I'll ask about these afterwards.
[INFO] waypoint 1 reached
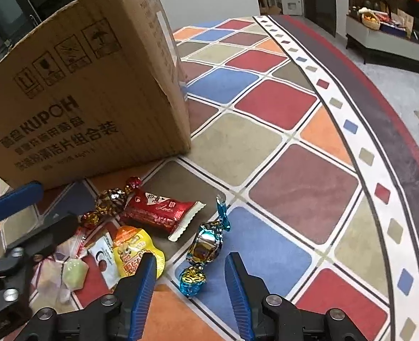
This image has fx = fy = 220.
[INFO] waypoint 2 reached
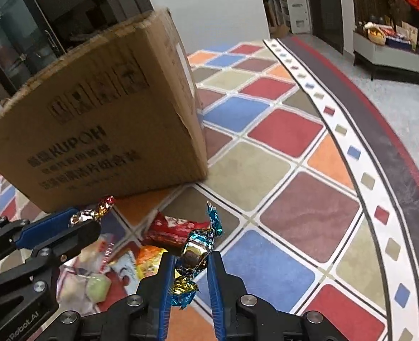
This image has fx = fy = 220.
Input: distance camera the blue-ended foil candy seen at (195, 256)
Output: 11.1 centimetres
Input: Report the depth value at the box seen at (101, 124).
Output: 15.0 centimetres
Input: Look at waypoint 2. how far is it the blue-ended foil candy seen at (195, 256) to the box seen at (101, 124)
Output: 11.7 centimetres
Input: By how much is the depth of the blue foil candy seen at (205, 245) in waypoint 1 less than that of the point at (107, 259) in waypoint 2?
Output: 4.9 centimetres
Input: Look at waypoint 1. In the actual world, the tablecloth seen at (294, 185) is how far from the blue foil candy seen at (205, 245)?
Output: 8.1 centimetres
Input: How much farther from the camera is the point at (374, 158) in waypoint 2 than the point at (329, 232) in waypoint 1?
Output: 5.2 centimetres
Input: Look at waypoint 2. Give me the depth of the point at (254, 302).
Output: 7.0 centimetres
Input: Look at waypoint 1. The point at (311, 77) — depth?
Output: 23.5 centimetres
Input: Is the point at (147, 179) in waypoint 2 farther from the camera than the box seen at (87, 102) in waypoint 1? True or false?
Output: True
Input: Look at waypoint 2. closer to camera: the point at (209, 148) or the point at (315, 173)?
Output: The point at (315, 173)
